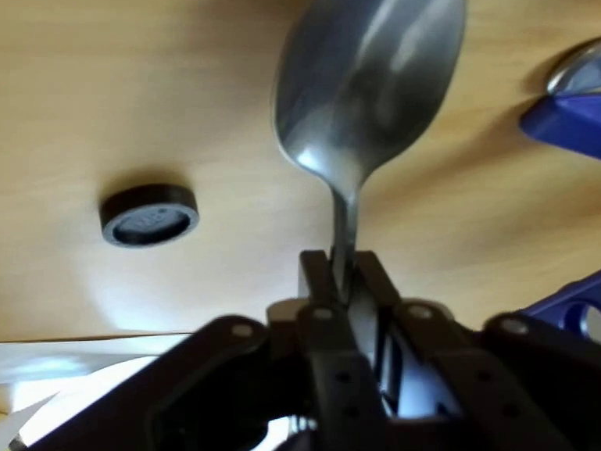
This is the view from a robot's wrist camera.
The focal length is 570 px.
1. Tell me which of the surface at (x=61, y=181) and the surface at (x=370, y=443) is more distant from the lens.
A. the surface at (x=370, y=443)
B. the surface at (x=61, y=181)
B
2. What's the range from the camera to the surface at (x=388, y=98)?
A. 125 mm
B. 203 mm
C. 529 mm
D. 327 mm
A
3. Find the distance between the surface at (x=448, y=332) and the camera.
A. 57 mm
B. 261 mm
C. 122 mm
C
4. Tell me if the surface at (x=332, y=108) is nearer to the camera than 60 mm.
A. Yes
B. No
B
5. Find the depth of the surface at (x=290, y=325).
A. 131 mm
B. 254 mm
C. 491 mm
A
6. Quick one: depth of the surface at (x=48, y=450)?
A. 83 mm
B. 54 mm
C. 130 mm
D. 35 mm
A
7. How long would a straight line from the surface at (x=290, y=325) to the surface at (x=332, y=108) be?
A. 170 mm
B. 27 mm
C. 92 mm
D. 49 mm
D
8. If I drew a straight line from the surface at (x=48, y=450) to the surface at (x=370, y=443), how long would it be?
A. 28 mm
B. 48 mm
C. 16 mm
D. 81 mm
B
